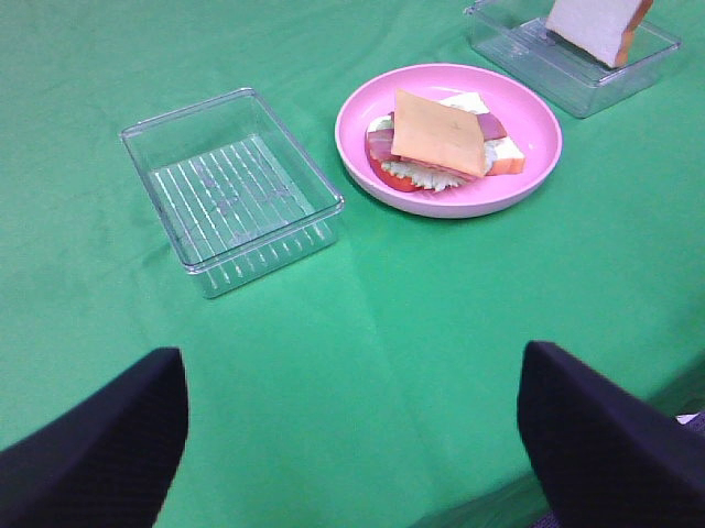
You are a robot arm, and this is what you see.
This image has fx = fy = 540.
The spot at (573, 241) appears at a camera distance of 18.1 inches.
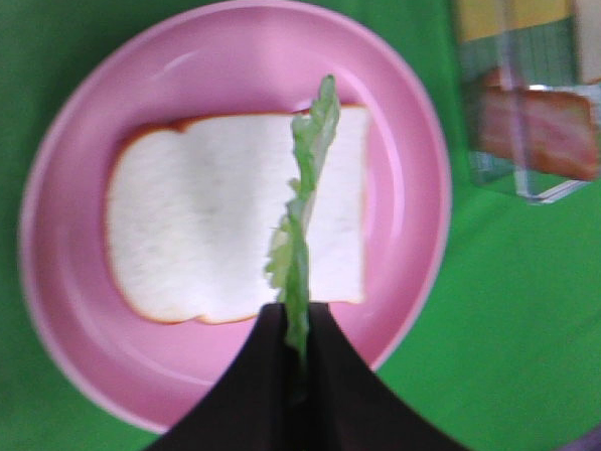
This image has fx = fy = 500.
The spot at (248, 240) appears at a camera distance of 9.4 inches.
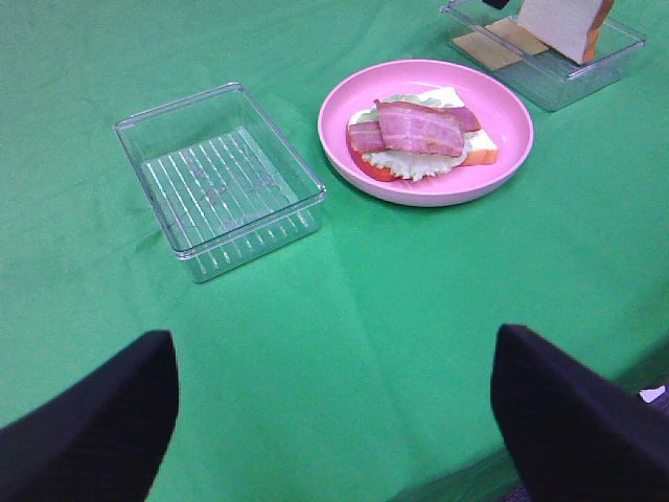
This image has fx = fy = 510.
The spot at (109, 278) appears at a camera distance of 17.2 inches.
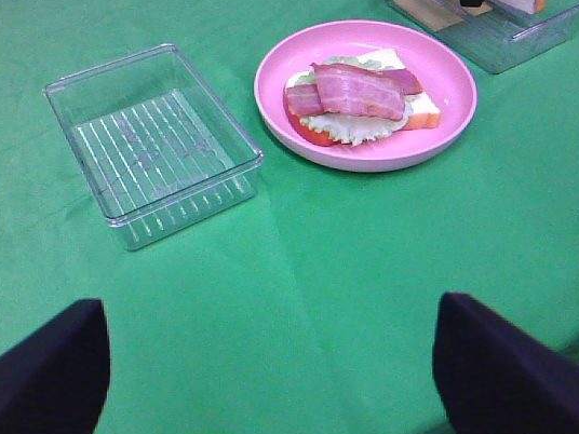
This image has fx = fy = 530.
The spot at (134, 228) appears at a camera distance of 16.5 inches.
